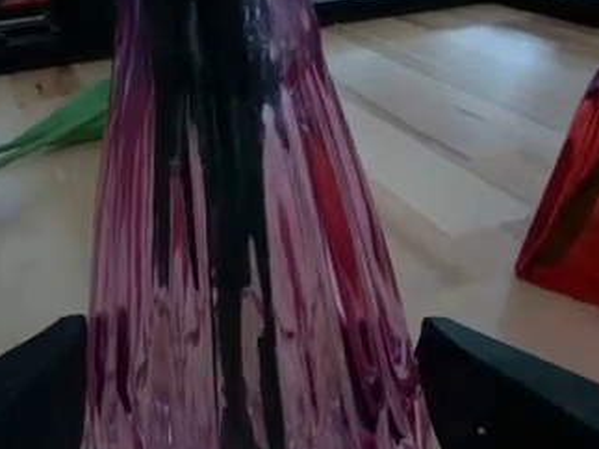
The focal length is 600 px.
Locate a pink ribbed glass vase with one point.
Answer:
(247, 273)

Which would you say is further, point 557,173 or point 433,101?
point 433,101

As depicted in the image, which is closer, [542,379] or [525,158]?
[542,379]

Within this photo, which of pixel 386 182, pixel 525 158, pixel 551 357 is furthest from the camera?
pixel 525 158

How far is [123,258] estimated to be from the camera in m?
0.09

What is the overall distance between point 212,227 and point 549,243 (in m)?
0.15

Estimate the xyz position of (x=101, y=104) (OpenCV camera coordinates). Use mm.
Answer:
(-105, -64, 308)

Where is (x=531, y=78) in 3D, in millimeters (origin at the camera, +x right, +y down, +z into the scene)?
(140, -89, 397)

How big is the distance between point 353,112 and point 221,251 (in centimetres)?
26.4

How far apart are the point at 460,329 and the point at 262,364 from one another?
3.6 centimetres

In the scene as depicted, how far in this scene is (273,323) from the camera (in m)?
0.09

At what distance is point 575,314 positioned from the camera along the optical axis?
200 millimetres

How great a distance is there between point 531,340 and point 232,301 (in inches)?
4.99

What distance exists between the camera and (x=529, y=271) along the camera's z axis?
8.36 inches

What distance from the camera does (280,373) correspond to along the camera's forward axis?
0.296 ft

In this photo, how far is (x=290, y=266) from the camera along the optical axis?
3.68 inches

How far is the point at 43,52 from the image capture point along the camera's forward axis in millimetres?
408

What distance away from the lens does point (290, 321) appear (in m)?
0.09
